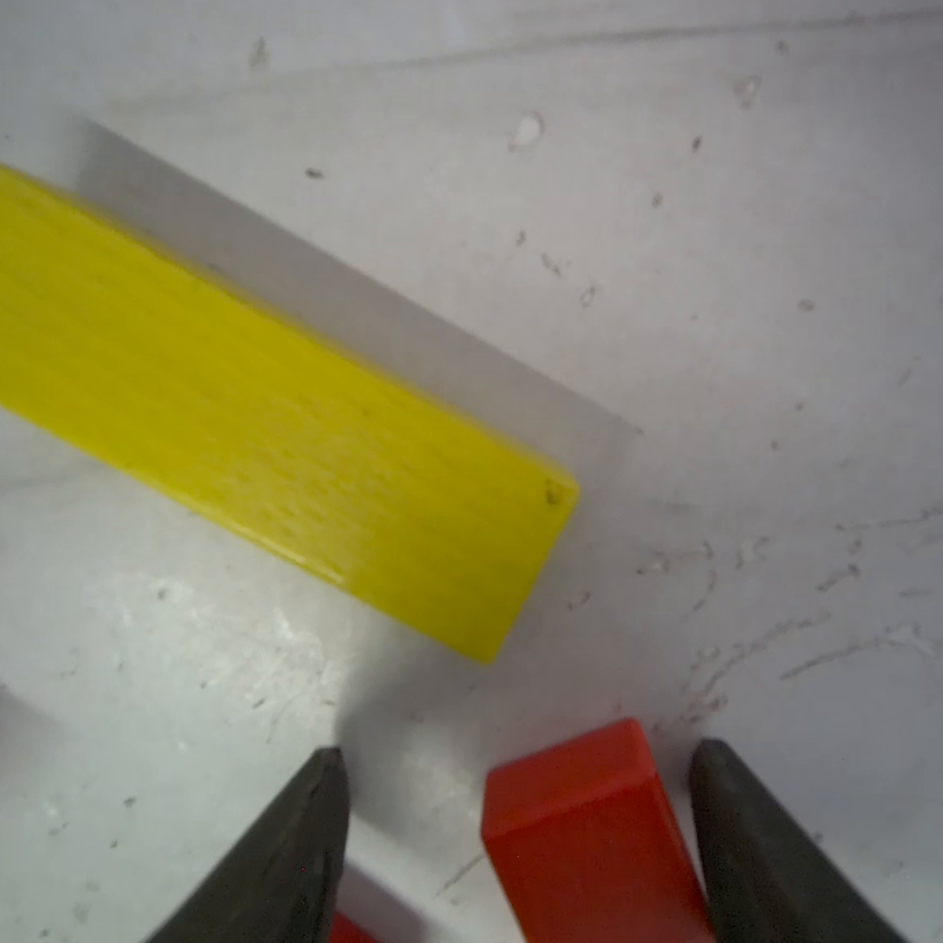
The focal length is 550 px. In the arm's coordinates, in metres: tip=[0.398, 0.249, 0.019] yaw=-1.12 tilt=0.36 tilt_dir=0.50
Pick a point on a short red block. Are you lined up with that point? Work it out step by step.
Short red block: pixel (586, 830)
Where the gripper would land: (515, 777)
Gap right in the image ≈ 0.012 m
Gap up in the image ≈ -0.001 m
Image right, in the arm's axes = (cos(yaw), sin(yaw)) = (cos(-1.12), sin(-1.12)) = (0.436, -0.900)
Image up, in the arm's axes = (-sin(yaw), cos(yaw)) = (0.900, 0.436)
Move = gap right × image right + gap up × image up = 0.012 × (0.436, -0.900) + (-0.001) × (0.900, 0.436) = (0.004, -0.011) m
New position = tip + move = (0.398, 0.249) + (0.004, -0.011) = (0.402, 0.238) m
Distance to move = √(0.004² + (-0.011)²) = 0.012 m
Lined up (within 0.02 m)? 0.012 < 0.02, so yes
